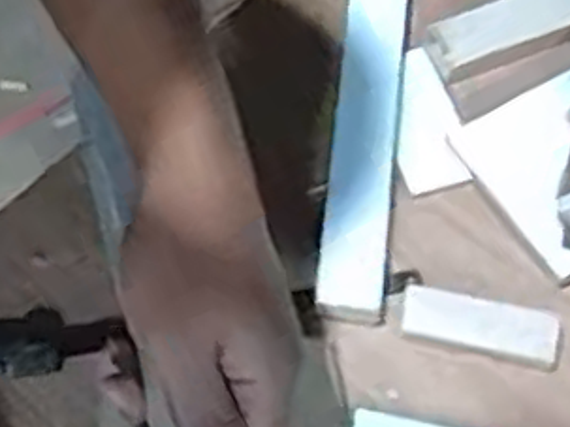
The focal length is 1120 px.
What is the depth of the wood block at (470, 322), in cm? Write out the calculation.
Edges: (400, 306), (561, 344)
Real size ≈ 8.6 cm
Apparent size = √((561 - 400)² + (344 - 306)²) = 165 px
Distance = focal length × real size / apparent size = 1120 × 8.6 / 165 = 58.4 cm
